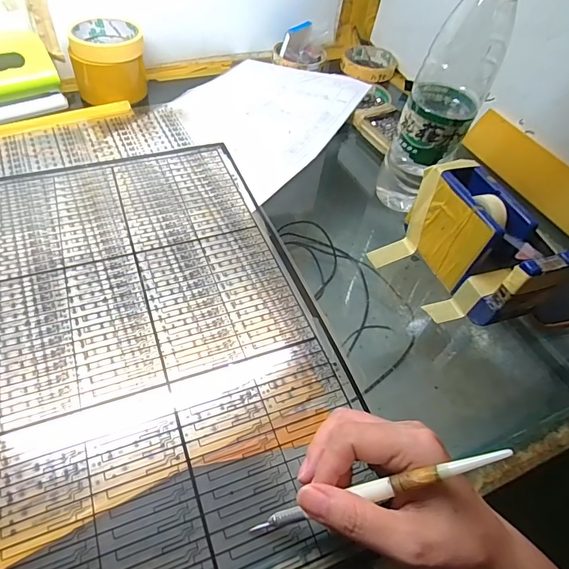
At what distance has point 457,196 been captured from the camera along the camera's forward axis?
1.184 feet

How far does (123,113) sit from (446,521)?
1.758ft

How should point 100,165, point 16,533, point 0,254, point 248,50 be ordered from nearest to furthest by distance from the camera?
point 16,533, point 0,254, point 100,165, point 248,50

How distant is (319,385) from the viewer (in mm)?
315

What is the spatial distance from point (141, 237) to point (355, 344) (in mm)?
313

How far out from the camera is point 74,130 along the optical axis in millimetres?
478

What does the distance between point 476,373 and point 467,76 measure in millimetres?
349

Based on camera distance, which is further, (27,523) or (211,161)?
(211,161)

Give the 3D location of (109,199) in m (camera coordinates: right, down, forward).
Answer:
(-0.183, -0.088, 0.413)

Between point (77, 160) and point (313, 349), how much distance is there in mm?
342

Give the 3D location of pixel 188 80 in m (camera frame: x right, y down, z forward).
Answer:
(-0.148, -0.314, 0.616)

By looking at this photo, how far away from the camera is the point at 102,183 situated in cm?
42.7

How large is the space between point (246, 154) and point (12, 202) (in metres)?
0.259

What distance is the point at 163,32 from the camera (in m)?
0.588

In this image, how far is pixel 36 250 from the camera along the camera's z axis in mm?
359

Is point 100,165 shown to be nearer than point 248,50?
Yes

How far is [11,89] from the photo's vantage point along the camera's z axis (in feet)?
1.550

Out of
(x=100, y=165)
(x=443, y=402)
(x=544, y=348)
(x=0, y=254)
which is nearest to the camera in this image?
(x=0, y=254)

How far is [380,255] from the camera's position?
41.6 centimetres

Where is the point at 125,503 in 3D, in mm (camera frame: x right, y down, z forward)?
(-98, 134, 248)

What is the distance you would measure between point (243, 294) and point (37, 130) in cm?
34.7

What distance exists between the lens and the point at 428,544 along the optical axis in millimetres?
214

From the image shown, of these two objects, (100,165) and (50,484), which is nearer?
(50,484)
